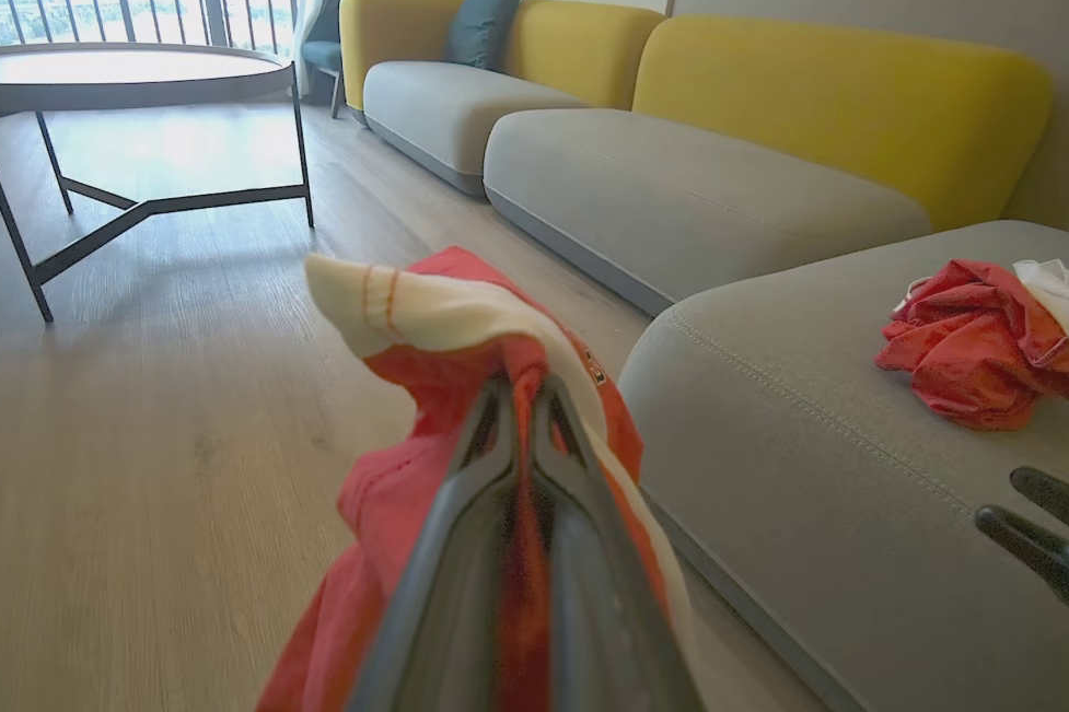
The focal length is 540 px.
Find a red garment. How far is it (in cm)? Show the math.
Pixel: (979, 346)
Endpoints: (942, 416), (1046, 311)
Span in the image = √((1046 - 942)² + (416 - 311)²) = 148 px
Physical span ≈ 11.4 cm
Distance = focal length · physical span / span in the image = 540 · 11.4 / 148 = 41.6 cm
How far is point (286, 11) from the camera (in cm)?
296.1
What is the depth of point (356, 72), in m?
2.495
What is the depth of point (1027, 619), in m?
0.357
